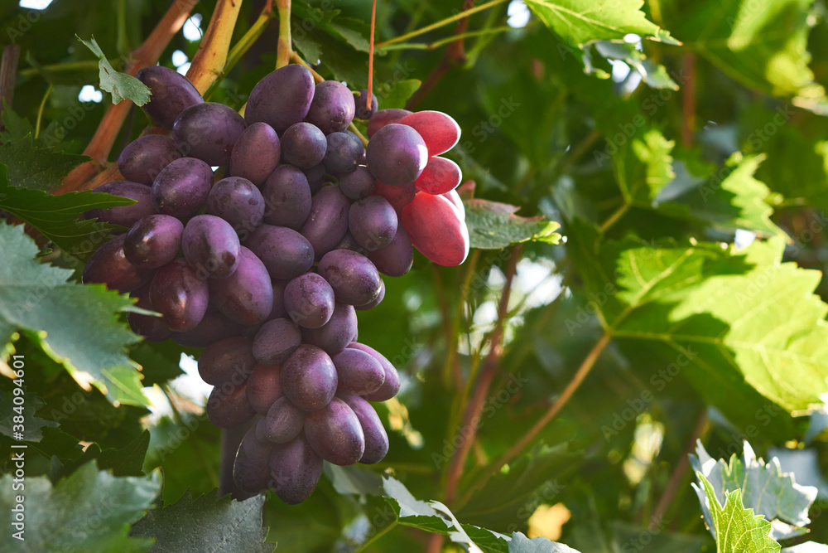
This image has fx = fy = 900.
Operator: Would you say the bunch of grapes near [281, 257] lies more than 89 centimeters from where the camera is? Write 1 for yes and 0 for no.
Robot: 0
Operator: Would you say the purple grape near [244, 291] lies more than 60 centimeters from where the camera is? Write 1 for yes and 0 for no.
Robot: 0
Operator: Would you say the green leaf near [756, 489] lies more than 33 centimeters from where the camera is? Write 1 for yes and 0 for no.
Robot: 1
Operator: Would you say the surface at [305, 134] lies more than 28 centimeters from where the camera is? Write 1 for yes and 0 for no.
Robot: 1
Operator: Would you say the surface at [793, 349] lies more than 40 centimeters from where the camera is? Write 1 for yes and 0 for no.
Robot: 1
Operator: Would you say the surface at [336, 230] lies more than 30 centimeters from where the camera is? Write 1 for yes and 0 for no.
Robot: 1
